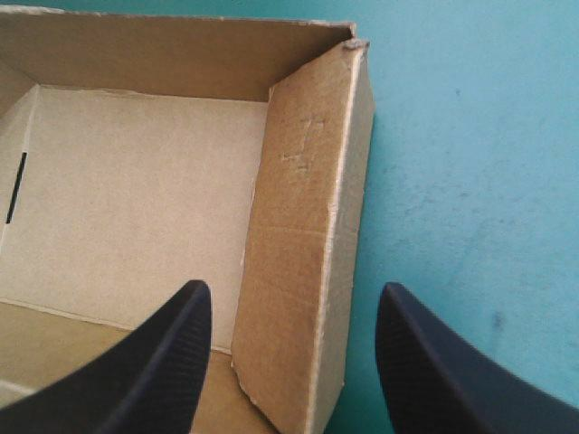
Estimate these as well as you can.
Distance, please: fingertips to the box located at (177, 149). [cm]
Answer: 23.9
